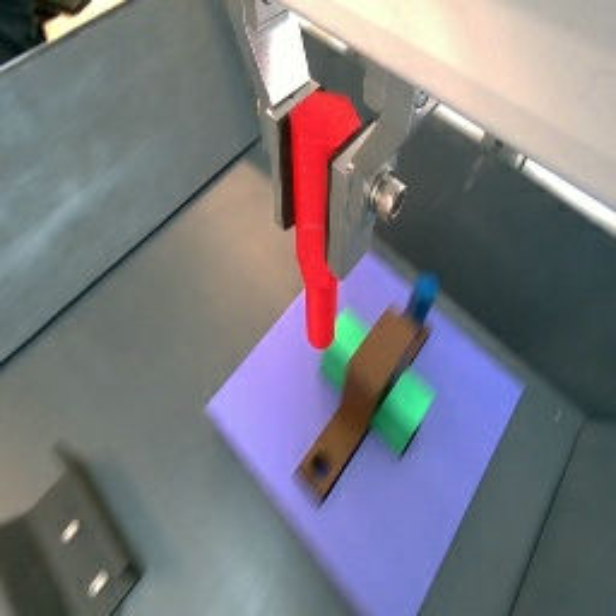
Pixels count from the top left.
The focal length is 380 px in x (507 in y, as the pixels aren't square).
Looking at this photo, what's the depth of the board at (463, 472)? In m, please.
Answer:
Approx. 0.345 m.
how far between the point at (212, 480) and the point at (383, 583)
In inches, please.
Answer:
Approx. 7.3 in.
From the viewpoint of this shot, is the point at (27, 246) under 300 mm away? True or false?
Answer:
False.
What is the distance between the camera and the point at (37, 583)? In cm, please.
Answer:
Approx. 33.7 cm.
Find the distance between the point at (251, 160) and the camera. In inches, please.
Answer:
Approx. 23.4 in.
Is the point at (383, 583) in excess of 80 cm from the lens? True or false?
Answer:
False.
